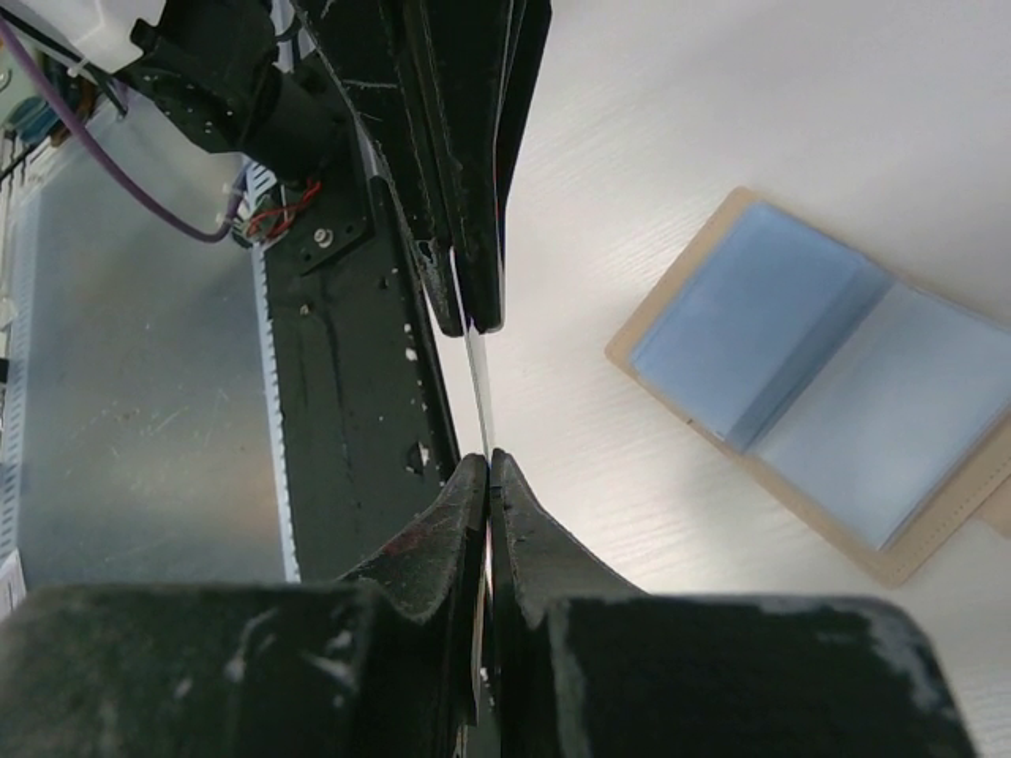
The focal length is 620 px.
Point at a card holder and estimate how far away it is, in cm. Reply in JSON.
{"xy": [879, 438], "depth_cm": 24.5}
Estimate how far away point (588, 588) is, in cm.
7.5
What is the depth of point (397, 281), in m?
0.401
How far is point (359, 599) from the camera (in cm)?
3.4
